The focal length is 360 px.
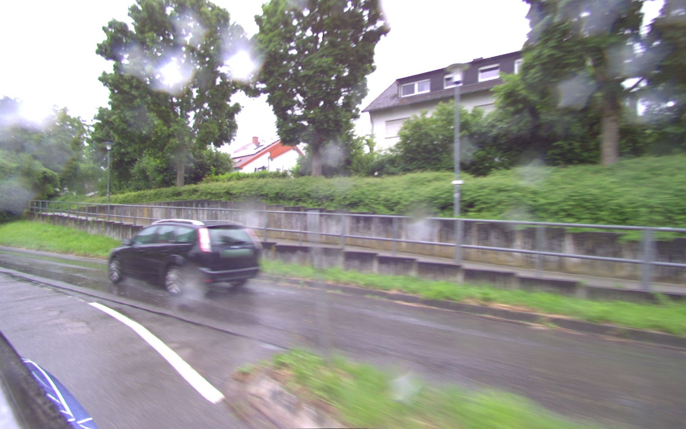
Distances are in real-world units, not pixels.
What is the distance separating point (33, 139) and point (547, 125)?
162ft

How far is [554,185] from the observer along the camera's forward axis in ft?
28.9

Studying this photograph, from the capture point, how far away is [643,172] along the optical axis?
835cm

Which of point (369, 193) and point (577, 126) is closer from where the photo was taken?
point (369, 193)

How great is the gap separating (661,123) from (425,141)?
8235 mm

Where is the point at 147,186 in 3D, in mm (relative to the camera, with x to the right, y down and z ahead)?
(-15169, -2095, 28379)

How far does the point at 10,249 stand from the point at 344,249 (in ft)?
61.2

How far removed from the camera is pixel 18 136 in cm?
3920

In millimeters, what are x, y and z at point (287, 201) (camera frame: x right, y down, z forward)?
(-1964, -464, 13858)

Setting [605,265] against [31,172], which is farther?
[31,172]

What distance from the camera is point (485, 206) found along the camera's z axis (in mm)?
9087

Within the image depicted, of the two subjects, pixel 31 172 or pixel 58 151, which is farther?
pixel 58 151

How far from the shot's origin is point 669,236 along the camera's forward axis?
6808 millimetres

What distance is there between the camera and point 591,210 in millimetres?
7898

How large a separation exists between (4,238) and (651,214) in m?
29.7

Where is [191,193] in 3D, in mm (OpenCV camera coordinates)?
(-7440, -999, 18118)

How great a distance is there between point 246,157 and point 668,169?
42.5 meters

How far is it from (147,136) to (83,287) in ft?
40.4

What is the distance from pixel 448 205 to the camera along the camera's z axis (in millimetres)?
10247

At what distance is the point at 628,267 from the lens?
7.20 meters

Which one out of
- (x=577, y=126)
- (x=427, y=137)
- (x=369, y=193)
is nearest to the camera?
(x=369, y=193)

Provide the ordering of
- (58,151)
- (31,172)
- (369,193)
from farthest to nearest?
(58,151)
(31,172)
(369,193)

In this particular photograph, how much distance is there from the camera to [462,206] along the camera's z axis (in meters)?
9.64
